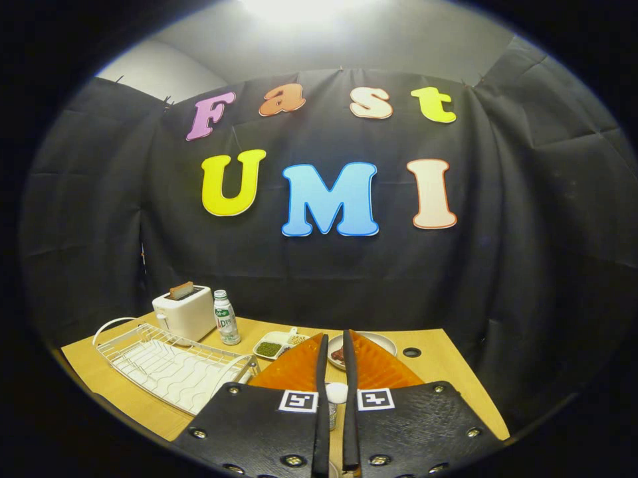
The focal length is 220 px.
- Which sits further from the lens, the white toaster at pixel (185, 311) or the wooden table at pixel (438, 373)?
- My answer is the white toaster.
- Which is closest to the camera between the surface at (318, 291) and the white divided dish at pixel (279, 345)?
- The white divided dish at pixel (279, 345) is nearer.
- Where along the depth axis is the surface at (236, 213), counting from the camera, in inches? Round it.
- Its depth is about 32 inches.
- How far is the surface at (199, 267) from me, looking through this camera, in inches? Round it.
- The surface at (199, 267) sits about 33 inches away.
